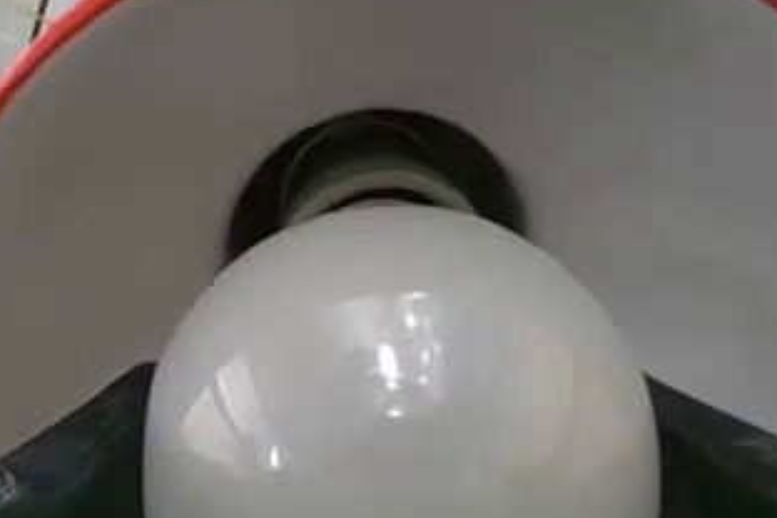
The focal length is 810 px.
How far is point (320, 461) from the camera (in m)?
0.075
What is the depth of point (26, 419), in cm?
13.8
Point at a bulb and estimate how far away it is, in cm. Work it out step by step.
Pixel: (402, 452)
Edge pixels: (145, 455), (656, 455)
Size in the image = 656 − 145 = 511 px
True size ≈ 5.1 cm
Depth = focal length × true size / size in the image = 810 × 5.1 / 511 = 8.1 cm
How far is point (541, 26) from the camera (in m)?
0.112
